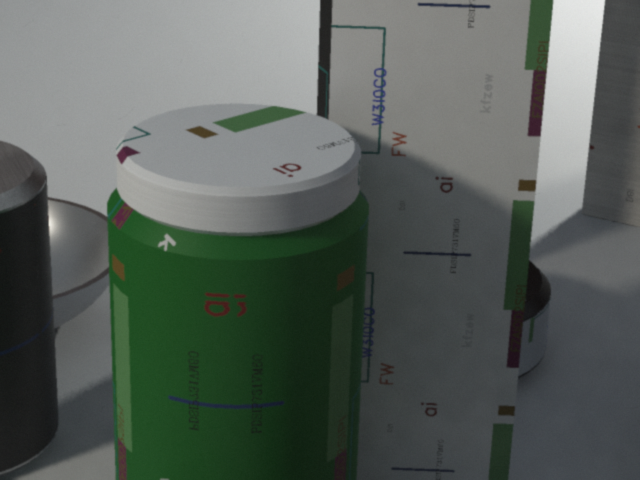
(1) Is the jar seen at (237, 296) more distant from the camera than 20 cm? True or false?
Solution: true
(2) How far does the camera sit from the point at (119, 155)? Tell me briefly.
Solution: 44.9 cm from the camera.
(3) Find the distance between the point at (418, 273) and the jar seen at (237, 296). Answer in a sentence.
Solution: It's about 9.9 cm.
